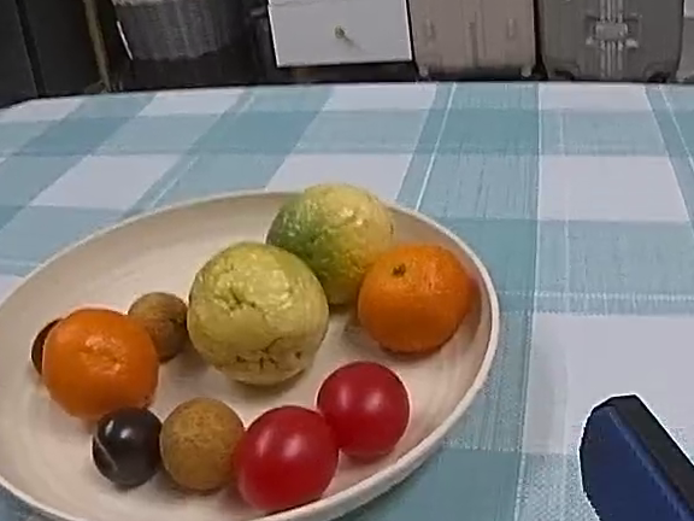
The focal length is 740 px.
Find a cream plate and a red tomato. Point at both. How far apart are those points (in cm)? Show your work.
Cream plate: pixel (33, 446), depth ≈ 24.5 cm
Red tomato: pixel (287, 457), depth ≈ 19.5 cm
Difference in the image plane ≈ 9.2 cm
Depth difference = 24.5 − 19.5 = 5.0 cm
Distance = √(difference in the image plane² + depth difference²) = √(9.2² + 5.0²) = 10.5 cm
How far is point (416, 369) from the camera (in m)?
0.255
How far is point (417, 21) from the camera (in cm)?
169.5
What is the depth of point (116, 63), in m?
2.177
